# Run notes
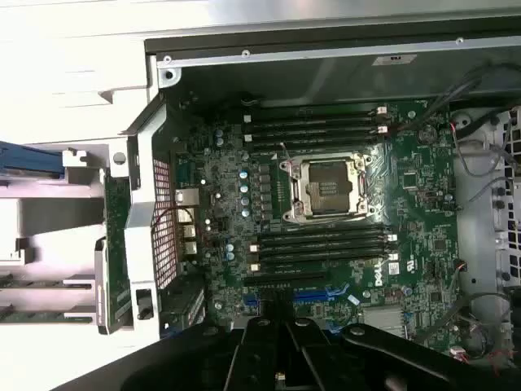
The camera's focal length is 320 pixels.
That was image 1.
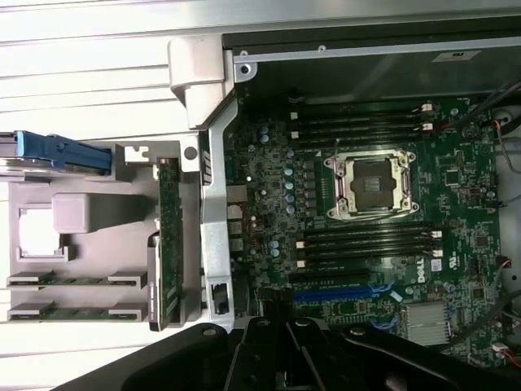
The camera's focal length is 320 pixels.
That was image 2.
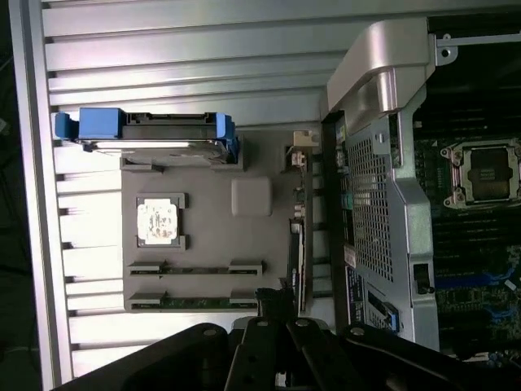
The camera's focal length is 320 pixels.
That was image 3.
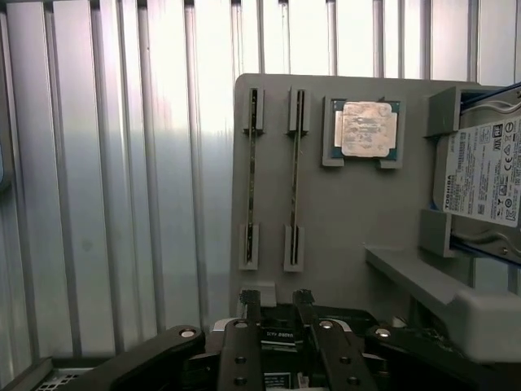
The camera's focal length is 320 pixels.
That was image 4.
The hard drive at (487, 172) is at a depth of 199 millimeters.
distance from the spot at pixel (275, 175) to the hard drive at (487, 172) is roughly 148 millimeters
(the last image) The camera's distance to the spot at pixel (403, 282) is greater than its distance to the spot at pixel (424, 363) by 122 millimeters.
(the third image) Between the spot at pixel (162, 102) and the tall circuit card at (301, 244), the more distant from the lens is the spot at pixel (162, 102).
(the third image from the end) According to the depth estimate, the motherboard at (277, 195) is 354 millimeters from the camera.
